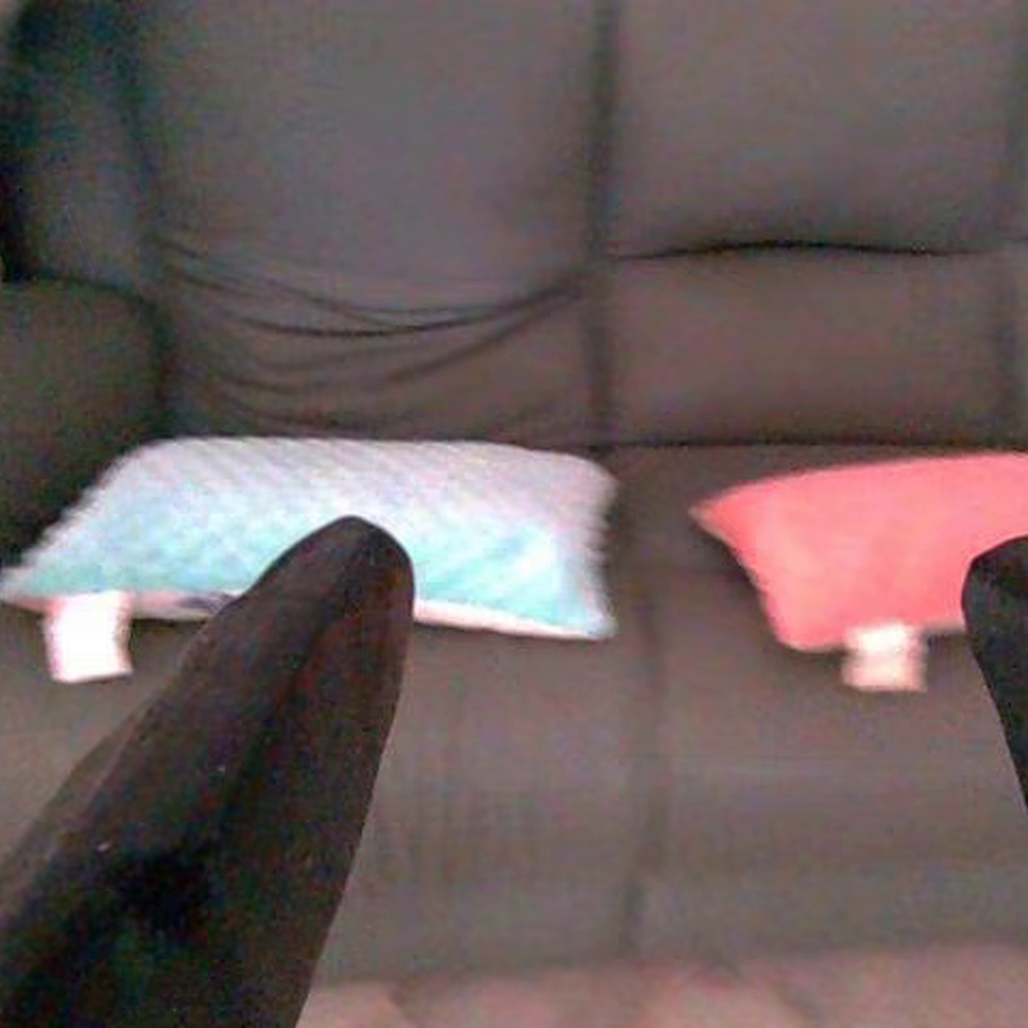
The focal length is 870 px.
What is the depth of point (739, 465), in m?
0.928
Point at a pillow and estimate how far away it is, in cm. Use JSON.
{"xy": [859, 551], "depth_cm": 65.7}
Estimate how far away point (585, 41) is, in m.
0.906
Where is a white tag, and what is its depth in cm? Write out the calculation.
Pixel: (84, 626)
Edges: (85, 594), (88, 680)
Span in the image = sqrt((88 - 85)^2 + (680 - 594)^2) = 86 px
True span: about 5.9 cm
Distance from the camera = focal length * true span / span in the image = 870 * 5.9 / 86 = 59.7 cm
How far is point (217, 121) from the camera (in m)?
0.867
